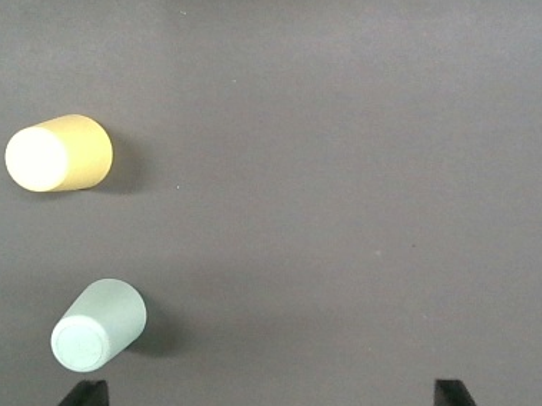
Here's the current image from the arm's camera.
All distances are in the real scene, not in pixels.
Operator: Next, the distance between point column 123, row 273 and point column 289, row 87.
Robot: 26.1 cm
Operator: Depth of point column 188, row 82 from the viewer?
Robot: 55.3 cm
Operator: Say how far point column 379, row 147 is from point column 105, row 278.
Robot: 31.9 cm
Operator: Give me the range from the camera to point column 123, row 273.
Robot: 59.4 cm
